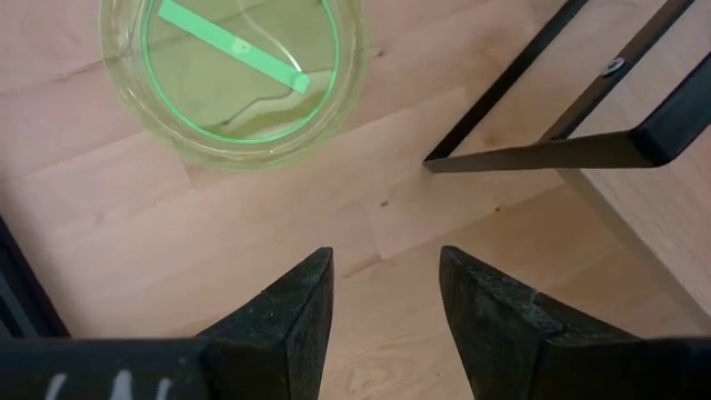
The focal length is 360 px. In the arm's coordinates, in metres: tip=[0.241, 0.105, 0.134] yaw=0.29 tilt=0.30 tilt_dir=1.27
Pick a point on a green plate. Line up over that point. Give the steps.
Green plate: pixel (234, 67)
Going straight down, the gripper lands at: (338, 211)
Error right in the image ≈ -0.066 m
Error up in the image ≈ 0.095 m
Image right, in the arm's axes = (cos(yaw), sin(yaw)) = (cos(0.29), sin(0.29)) = (0.958, 0.286)
Image up, in the arm's axes = (-sin(yaw), cos(yaw)) = (-0.286, 0.958)
Move = error right × image right + error up × image up = -0.066 × (0.958, 0.286) + 0.095 × (-0.286, 0.958) = (-0.090, 0.072) m
New position = tip + move = (0.241, 0.105) + (-0.090, 0.072) = (0.151, 0.177) m
Distance to move = √((-0.090)² + 0.072²) = 0.115 m
Lined up to begin with (within 0.02 m)? 0.115 ≥ 0.02, so no
